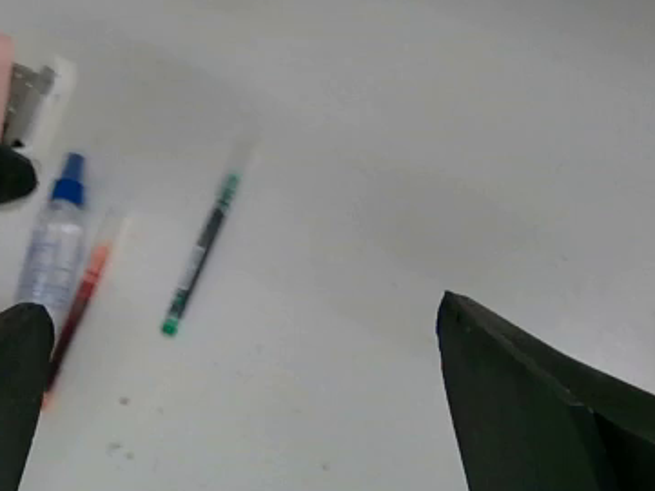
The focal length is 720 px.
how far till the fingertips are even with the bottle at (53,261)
It's 20.2 centimeters.
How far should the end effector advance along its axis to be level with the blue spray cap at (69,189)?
25.0 centimeters along the approach axis.
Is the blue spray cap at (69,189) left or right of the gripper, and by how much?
Just about 12.8 centimeters left.
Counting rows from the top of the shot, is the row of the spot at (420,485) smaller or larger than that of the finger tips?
The row number is larger for the spot at (420,485).
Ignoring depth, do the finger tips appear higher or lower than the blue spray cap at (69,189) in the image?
The finger tips are lower in the image.
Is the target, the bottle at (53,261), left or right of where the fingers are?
Left, as far as I can tell.
